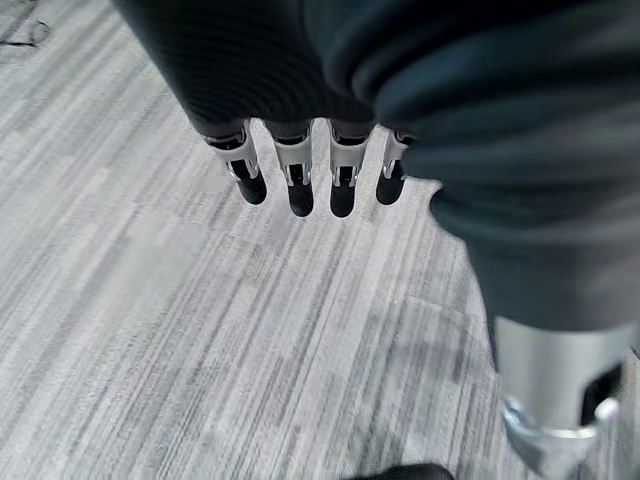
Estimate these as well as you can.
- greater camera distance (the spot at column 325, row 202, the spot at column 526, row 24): The spot at column 325, row 202
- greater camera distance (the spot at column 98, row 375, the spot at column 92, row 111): The spot at column 92, row 111
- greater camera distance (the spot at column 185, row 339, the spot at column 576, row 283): The spot at column 185, row 339
